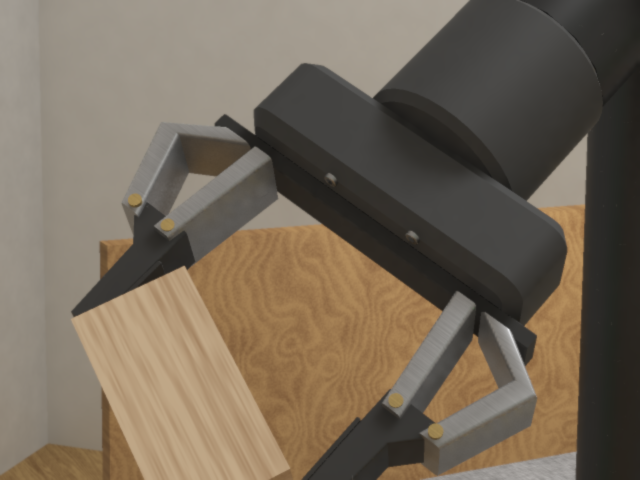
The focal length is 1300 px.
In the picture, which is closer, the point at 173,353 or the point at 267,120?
the point at 173,353

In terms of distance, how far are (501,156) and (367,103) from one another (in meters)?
0.048

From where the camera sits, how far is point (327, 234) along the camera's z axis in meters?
1.078

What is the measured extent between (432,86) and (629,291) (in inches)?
10.07

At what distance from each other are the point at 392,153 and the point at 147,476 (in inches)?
5.15

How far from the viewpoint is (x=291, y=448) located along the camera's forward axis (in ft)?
3.616

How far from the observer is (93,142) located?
11.897 feet

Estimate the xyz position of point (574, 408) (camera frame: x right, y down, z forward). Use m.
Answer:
(0.242, 0.160, 1.236)

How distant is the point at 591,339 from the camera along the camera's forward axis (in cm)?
65.6

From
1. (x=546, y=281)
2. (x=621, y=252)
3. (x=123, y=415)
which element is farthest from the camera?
(x=621, y=252)

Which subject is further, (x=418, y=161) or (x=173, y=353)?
(x=418, y=161)

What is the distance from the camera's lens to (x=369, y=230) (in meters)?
0.421

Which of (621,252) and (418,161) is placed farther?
(621,252)

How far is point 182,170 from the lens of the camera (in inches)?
17.76

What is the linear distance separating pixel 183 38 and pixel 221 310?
2.528 meters

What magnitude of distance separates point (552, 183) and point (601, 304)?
2.657 meters

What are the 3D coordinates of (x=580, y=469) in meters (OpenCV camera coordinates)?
(0.137, 0.120, 0.682)

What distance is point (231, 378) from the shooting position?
0.378 meters

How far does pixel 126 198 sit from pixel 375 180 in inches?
3.23

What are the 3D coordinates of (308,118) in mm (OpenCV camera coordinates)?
(-4, -40, 428)

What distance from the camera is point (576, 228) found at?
1195 millimetres

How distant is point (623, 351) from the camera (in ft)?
2.115

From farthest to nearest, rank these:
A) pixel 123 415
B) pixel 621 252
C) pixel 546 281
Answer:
pixel 621 252, pixel 546 281, pixel 123 415
